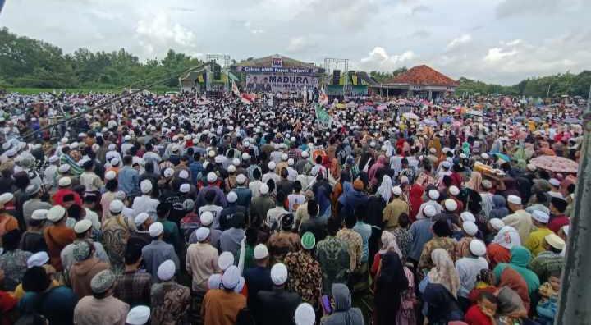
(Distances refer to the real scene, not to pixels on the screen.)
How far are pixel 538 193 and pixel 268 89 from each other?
33.0 metres

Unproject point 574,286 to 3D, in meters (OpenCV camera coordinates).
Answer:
(0.91, 0.40, 1.05)

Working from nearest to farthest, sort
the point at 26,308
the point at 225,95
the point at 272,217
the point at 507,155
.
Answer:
the point at 26,308 < the point at 272,217 < the point at 507,155 < the point at 225,95

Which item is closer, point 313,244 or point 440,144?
point 313,244

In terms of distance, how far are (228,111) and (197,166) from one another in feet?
36.6

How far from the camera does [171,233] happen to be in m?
4.20

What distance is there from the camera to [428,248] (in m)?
3.56

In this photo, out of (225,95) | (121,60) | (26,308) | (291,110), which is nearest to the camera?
(26,308)

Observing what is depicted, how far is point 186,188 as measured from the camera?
16.5 ft

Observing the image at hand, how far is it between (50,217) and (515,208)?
6.02m

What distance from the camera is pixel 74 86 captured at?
41.7 metres

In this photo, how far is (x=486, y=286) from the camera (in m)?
3.00

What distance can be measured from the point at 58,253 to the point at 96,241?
0.39 m

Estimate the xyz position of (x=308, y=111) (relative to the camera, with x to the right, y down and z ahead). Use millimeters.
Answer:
(782, -3155, 19797)

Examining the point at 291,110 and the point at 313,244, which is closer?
the point at 313,244

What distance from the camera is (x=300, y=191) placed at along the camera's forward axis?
538cm

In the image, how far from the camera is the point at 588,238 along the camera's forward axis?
1013 millimetres

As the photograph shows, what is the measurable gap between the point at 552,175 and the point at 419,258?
207 inches

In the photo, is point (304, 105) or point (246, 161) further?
point (304, 105)

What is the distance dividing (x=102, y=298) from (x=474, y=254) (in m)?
3.45

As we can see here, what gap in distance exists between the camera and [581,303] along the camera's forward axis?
1.04 m

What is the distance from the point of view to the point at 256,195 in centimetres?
554

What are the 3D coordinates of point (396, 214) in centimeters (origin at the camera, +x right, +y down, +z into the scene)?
(146, 76, 468)
